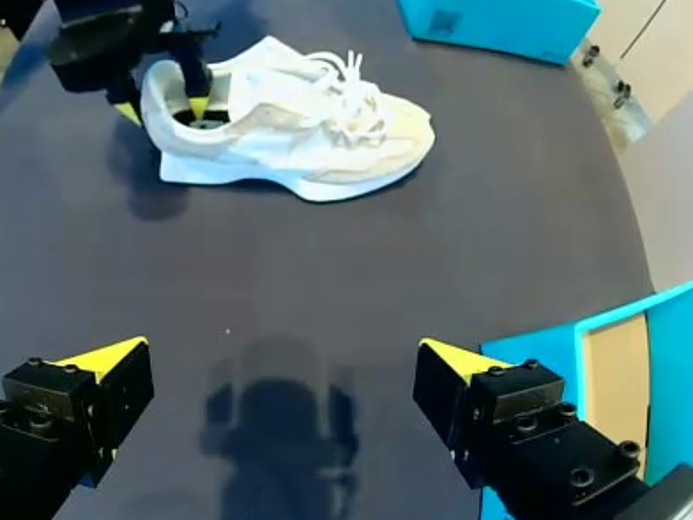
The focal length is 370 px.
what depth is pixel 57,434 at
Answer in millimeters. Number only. 53
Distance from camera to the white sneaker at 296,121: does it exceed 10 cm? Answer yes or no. Yes.
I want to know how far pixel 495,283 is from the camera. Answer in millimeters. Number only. 378
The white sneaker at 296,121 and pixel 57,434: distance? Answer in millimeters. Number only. 271
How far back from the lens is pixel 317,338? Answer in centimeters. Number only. 33.4
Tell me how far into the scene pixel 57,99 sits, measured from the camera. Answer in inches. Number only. 13.6
